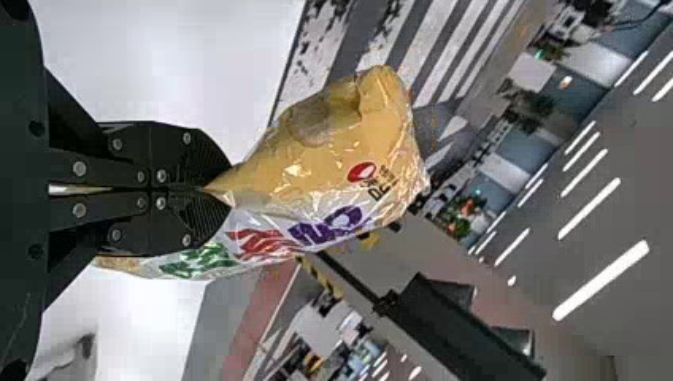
the depth at the spot at (434, 40)? 323 centimeters
The spot at (580, 61) and the spot at (354, 264): which of them is farther from the lens? the spot at (580, 61)
farther from camera: the spot at (594, 337) or the spot at (356, 35)? the spot at (594, 337)
Can you tell how far the spot at (40, 364) is from the camera? 62 centimeters
What's the camera's distance to the spot at (518, 284)? 583 centimeters
